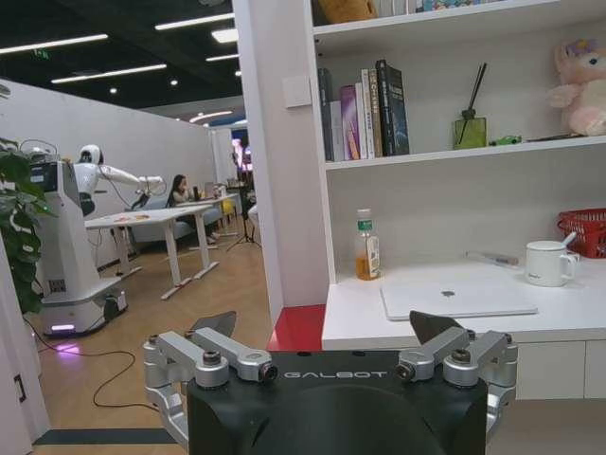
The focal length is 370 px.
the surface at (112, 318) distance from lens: 2.98 m
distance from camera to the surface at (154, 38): 6.20 m
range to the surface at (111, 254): 4.72 m
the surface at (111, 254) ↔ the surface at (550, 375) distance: 4.97 m
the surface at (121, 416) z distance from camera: 1.77 m
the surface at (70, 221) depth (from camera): 2.62 m
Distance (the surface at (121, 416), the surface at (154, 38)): 6.29 m
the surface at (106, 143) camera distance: 4.82 m
